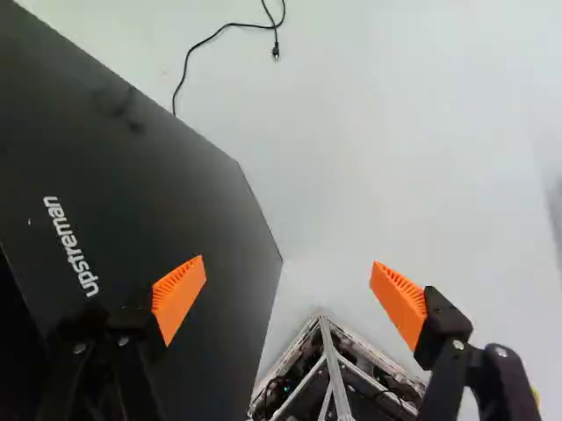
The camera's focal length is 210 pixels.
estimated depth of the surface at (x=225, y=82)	865 mm
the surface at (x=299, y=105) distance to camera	856 mm
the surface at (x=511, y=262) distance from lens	844 mm
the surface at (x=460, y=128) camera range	838 mm
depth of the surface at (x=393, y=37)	828 mm
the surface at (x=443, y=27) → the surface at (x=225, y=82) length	912 mm
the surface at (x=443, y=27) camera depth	819 mm
